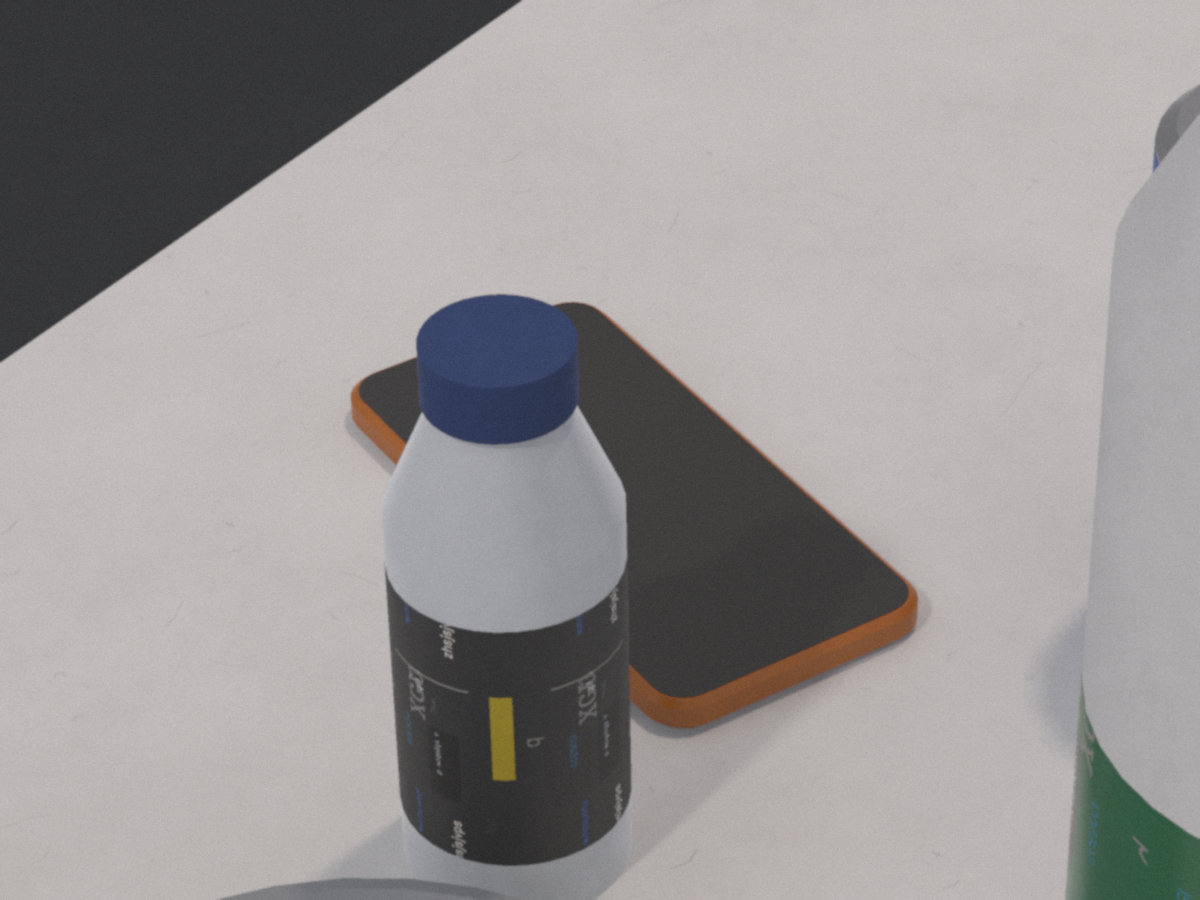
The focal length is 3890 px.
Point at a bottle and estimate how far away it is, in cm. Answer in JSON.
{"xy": [508, 613], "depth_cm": 72.9}
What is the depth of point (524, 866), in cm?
76.8
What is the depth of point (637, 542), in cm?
86.0
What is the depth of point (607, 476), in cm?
73.6
